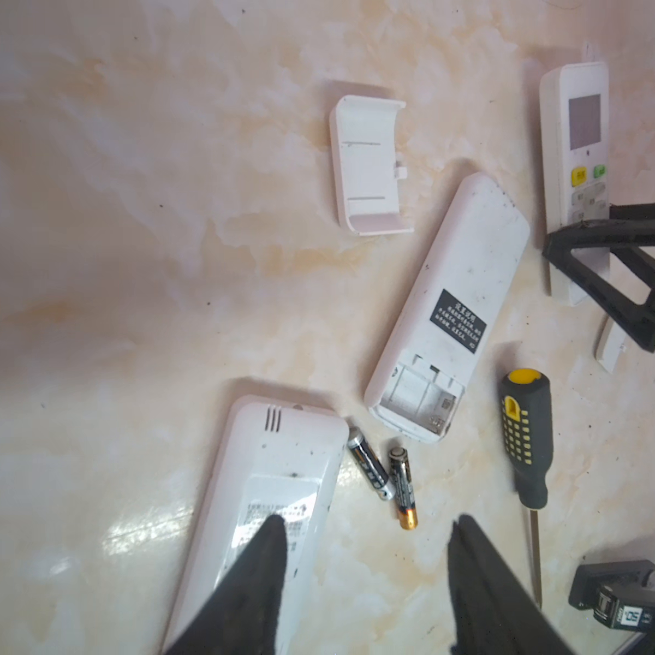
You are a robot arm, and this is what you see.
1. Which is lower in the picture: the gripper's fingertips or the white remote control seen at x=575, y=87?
The gripper's fingertips.
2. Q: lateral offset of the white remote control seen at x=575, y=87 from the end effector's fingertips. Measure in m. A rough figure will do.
Right: 0.12 m.
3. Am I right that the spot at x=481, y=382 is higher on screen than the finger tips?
Yes.
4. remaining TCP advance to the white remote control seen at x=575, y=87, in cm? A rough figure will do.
Roughly 18 cm.
